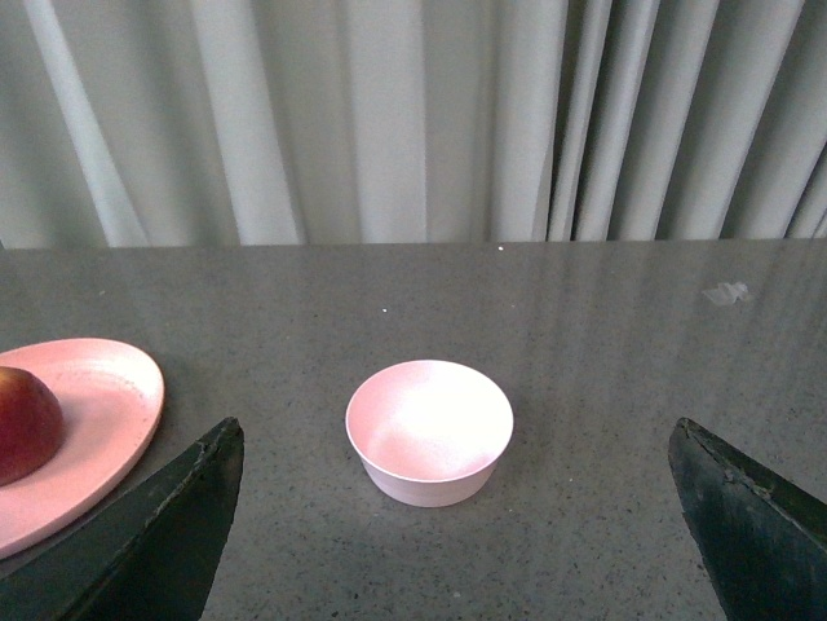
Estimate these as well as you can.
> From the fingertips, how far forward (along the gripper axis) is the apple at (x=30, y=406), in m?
Approximately 0.212 m
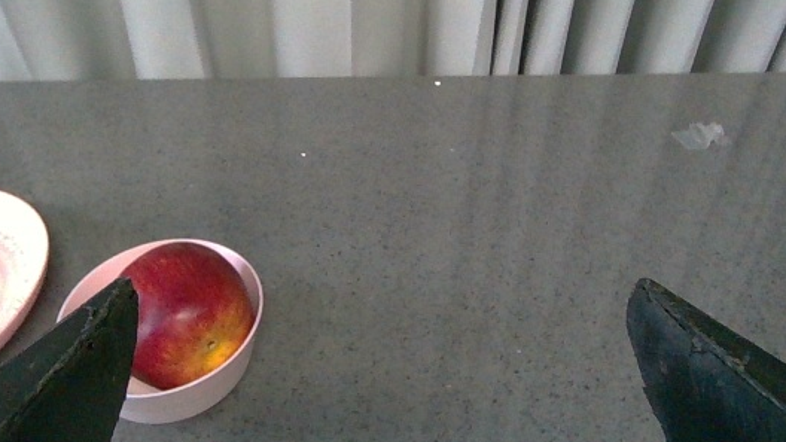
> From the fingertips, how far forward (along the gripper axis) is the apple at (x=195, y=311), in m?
Approximately 0.158 m
